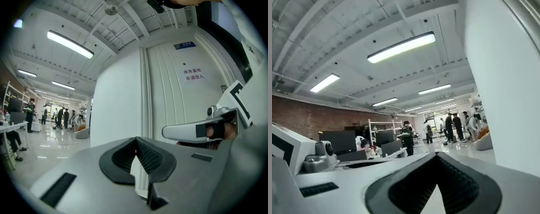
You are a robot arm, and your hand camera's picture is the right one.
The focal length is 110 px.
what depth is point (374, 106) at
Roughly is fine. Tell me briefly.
That's 14 ft.
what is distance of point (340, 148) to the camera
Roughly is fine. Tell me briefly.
About 6 ft.
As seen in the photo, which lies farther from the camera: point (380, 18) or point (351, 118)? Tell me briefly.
Point (351, 118), I'd say.
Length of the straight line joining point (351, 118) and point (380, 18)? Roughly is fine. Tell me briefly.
Approximately 12 ft.
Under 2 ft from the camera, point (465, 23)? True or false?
False.
